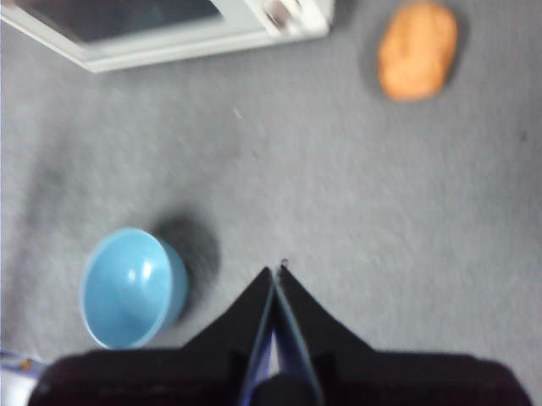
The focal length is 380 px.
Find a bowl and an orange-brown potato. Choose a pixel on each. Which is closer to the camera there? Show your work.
Bowl: pixel (134, 288), depth ≈ 44.7 cm
Orange-brown potato: pixel (417, 51), depth ≈ 31.6 cm
Depths: 31.6 < 44.7
Answer: orange-brown potato
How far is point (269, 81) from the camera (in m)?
0.436
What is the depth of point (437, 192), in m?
0.331
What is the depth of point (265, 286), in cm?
11.2
